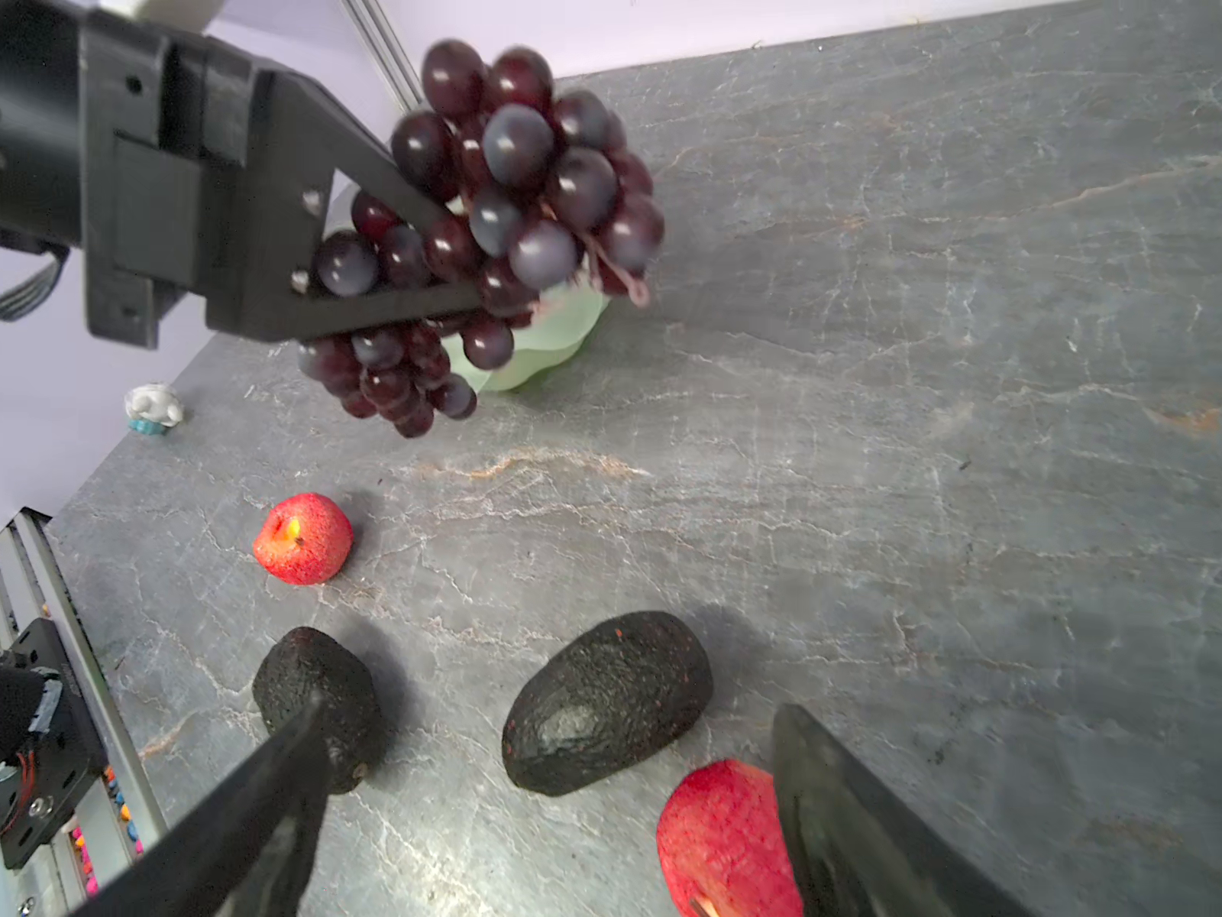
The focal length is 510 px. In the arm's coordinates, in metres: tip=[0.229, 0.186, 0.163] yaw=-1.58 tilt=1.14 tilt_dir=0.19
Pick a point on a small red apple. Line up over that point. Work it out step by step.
Small red apple: at (728, 841)
Going straight down, the gripper lands at: (672, 785)
Offset right in the image ≈ 0.017 m
Offset up in the image ≈ -0.015 m
Image right, in the arm's axes = (cos(yaw), sin(yaw)) = (cos(-1.58), sin(-1.58)) = (-0.009, -1.000)
Image up, in the arm's axes = (-sin(yaw), cos(yaw)) = (1.000, -0.009)
Move = offset right × image right + offset up × image up = 0.017 × (-0.009, -1.000) + (-0.015) × (1.000, -0.009) = (-0.015, -0.017) m
Target = tip + move = (0.229, 0.186) + (-0.015, -0.017) = (0.214, 0.169) m
Distance to move = √((-0.015)² + (-0.017)²) = 0.023 m
Lined up already (within 0.02 m)? 0.023 ≥ 0.02, so no
